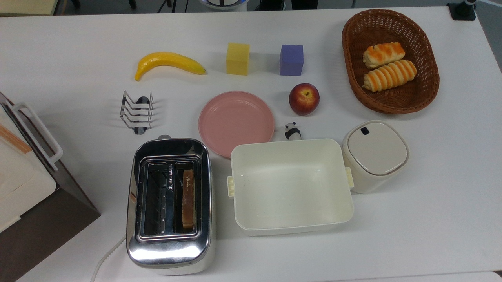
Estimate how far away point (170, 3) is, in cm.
61.9
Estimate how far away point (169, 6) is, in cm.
62.4
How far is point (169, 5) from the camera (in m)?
0.622
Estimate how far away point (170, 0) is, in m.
0.621
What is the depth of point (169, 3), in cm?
61.8
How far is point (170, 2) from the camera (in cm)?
62.0
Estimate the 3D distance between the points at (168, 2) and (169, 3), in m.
0.001
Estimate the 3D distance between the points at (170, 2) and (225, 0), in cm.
9.7
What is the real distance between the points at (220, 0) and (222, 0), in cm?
0.7
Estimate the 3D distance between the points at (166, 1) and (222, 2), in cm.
9.7
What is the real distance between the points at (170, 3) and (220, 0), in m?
0.089
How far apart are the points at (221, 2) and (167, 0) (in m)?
0.095
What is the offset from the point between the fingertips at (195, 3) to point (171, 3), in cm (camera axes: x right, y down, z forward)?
-4.3, 0.3, -0.8
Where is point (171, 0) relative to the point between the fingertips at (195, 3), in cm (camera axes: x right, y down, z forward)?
-4.3, -0.3, -0.7
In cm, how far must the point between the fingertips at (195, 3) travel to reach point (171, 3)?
4.4
